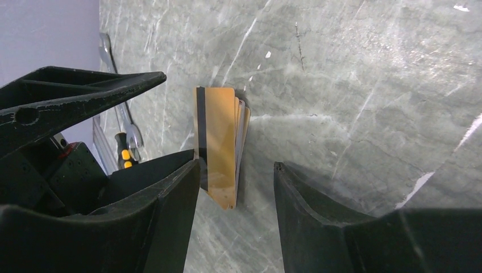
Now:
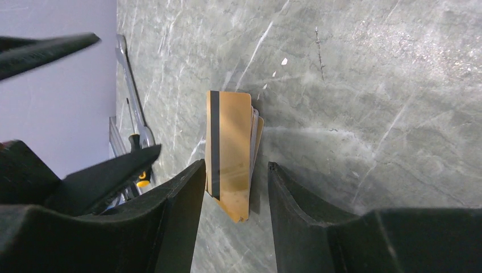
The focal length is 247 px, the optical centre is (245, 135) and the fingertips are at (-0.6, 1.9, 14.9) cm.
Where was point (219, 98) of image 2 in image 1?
[205, 94]
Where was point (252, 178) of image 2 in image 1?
[239, 167]
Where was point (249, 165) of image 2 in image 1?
[237, 156]
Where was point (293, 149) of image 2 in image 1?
[277, 135]
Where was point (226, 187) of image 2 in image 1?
[214, 178]
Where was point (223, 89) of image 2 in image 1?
[210, 83]
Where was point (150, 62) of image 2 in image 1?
[136, 60]
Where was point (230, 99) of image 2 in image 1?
[215, 94]
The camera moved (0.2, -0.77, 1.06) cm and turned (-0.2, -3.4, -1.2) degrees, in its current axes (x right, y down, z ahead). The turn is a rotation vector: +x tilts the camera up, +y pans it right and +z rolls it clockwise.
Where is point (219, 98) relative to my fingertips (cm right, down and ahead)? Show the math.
In image 1: (205, 94)
Lens distortion: small
With the camera's turn undone = (205, 94) rotated by (0.2, 3.4, 1.2) degrees = (221, 93)
Disparity in y = 93 - 98 = -5 px, too small to triangulate
Depth by eye ~ 15.6 cm
Right of the camera = (x - centre x) * depth / focal length = (219 - 245) * 15.6 / 247 = -1.6 cm
Down from the camera = (y - centre y) * depth / focal length = (98 - 135) * 15.6 / 247 = -2.3 cm
Offset = (right, down, depth) - fingertips = (-1.6, -2.3, 15.6) - (-0.6, 1.9, 14.9) = (-1.0, -4.2, 0.7) cm
Between the fingers? no
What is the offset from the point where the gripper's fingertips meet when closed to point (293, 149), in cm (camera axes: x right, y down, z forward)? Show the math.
In image 1: (277, 135)
Lens distortion: small
With the camera's turn undone = (277, 135) rotated by (0.2, 3.4, 1.2) degrees = (292, 135)
Disparity in y = 135 - 149 = -14 px
Pixels from centre = 135 - 135 = 0 px
Depth = (focal length * move down - pixels from centre * move ahead) / disparity = (247 * (-0.77) - 0 * 1.06) / (-14) = (-190.19 - 0) / (-14) = -190.19 / (-14) = 13.6 cm
Right of the camera = (x - centre x) * depth / focal length = (293 - 245) * 13.6 / 247 = 2.6 cm
Down from the camera = (y - centre y) * depth / focal length = (149 - 135) * 13.6 / 247 = 0.8 cm
Offset = (right, down, depth) - fingertips = (2.6, 0.8, 13.6) - (-0.6, 1.9, 14.9) = (3.2, -1.1, -1.3) cm
Between the fingers? maybe
